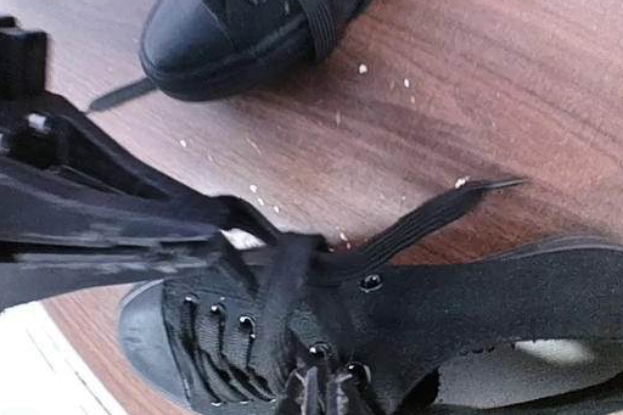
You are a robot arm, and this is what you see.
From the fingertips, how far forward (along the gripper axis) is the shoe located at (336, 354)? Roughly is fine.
19 mm

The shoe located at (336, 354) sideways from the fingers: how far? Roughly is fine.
right by 5 mm

